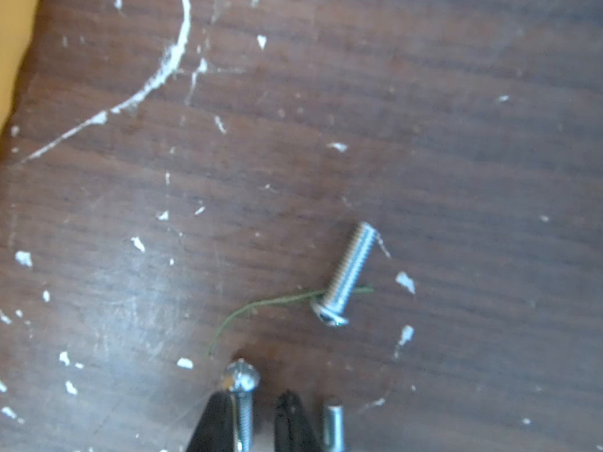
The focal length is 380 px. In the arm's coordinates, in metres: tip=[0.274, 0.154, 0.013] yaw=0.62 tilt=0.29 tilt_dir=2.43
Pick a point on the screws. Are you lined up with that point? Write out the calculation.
Screws: pixel (347, 273)
Going straight down, the gripper lands at: (250, 404)
Error right in the image ≈ 0.023 m
Error up in the image ≈ 0.036 m
Image right, in the arm's axes = (cos(yaw), sin(yaw)) = (cos(0.62), sin(0.62)) = (0.814, 0.581)
Image up, in the arm's axes = (-sin(yaw), cos(yaw)) = (-0.581, 0.814)
Move = error right * image right + error up * image up = 0.023 * (0.814, 0.581) + 0.036 * (-0.581, 0.814) = (-0.002, 0.043) m
New position = tip + move = (0.274, 0.154) + (-0.002, 0.043) = (0.272, 0.197) m
Distance to move = sqrt((-0.002)^2 + 0.043^2) = 0.043 m
Lined up (within 0.02 m)? 0.043 >= 0.02, so no
